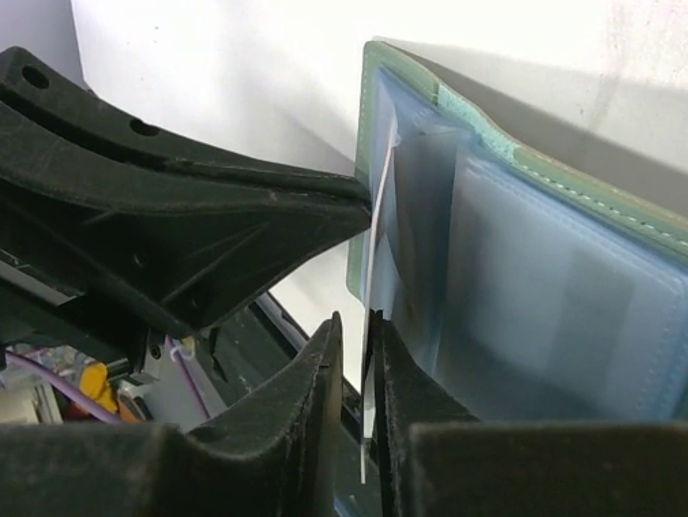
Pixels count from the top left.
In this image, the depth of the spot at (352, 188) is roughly 195 mm.
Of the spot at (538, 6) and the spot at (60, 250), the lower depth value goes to the spot at (538, 6).
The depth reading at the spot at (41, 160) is 149 mm.
